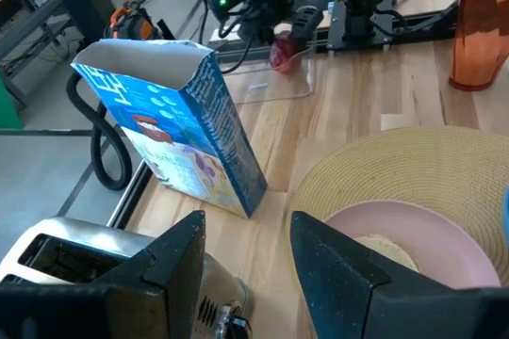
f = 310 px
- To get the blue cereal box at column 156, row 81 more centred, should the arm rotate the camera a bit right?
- No.
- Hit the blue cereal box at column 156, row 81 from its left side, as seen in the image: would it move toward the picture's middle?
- Yes.
